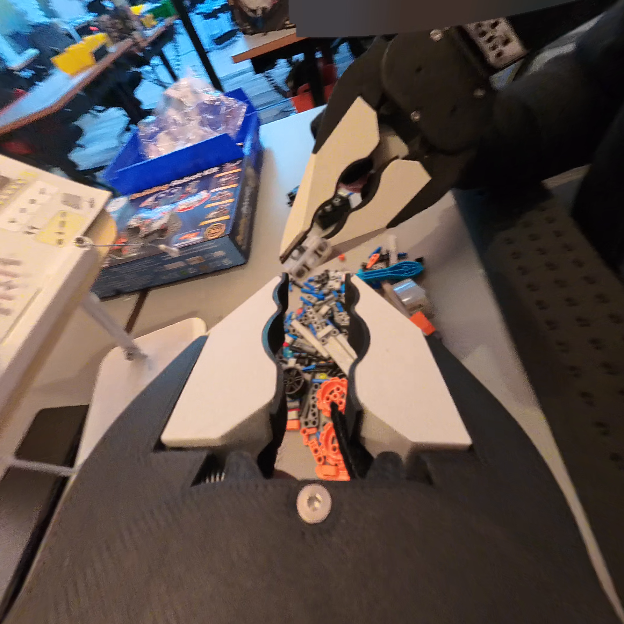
### Is pixel (539, 239) nearer the camera than pixel (463, 167), or is it the reverse?
Pixel (463, 167)

### Estimate the distance from the camera to pixel (421, 106).
15.9 centimeters

### Estimate the true distance between pixel (189, 71) and pixel (463, 167).
69.0 centimeters

### Tell me the distance from the viewpoint to pixel (402, 393).
7.4 centimeters

### Tell me which of pixel (431, 124) and pixel (63, 291) is more distant from the lens.
Pixel (63, 291)

